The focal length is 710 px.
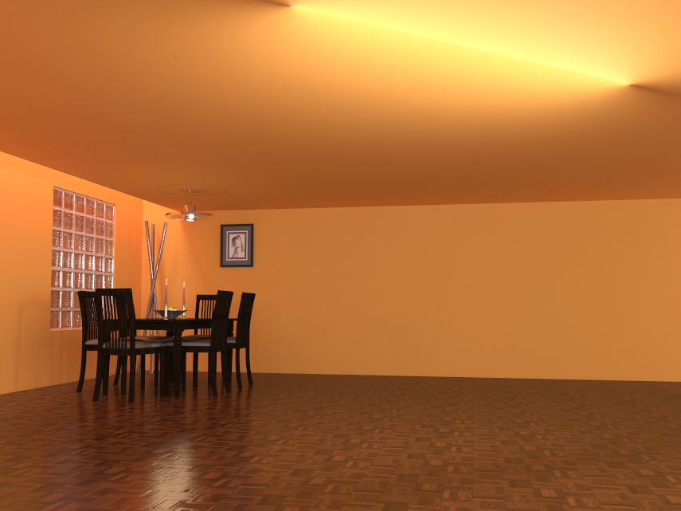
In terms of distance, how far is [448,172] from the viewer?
5.48m

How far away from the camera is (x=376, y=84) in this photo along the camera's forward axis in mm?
3375

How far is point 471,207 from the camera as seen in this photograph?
23.2 feet

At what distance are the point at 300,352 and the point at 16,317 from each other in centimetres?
281

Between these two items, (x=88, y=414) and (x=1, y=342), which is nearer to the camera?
(x=88, y=414)

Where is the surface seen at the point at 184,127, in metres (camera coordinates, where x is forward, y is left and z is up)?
(4.16, 0.92, 0.75)

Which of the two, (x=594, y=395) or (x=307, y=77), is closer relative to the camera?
(x=307, y=77)

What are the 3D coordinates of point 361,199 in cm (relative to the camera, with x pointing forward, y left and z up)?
(681, -20, 53)

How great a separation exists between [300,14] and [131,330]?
120 inches

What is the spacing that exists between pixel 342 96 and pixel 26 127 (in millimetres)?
1955

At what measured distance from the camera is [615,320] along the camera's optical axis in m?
6.73

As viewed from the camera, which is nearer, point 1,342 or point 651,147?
point 651,147

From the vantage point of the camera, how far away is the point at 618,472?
9.28ft

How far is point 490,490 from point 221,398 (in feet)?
9.74

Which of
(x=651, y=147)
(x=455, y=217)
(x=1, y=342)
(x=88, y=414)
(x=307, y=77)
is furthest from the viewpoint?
(x=455, y=217)

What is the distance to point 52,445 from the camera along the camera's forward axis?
3331 millimetres

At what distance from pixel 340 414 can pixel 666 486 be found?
2167mm

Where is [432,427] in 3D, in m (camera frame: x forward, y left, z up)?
(3.90, -0.51, -0.95)

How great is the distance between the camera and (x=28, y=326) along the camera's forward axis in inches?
224

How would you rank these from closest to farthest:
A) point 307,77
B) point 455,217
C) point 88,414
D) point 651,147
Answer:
point 307,77 < point 88,414 < point 651,147 < point 455,217

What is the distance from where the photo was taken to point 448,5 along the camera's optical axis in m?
2.51

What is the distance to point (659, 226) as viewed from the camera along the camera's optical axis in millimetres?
6722

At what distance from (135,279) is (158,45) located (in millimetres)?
5009
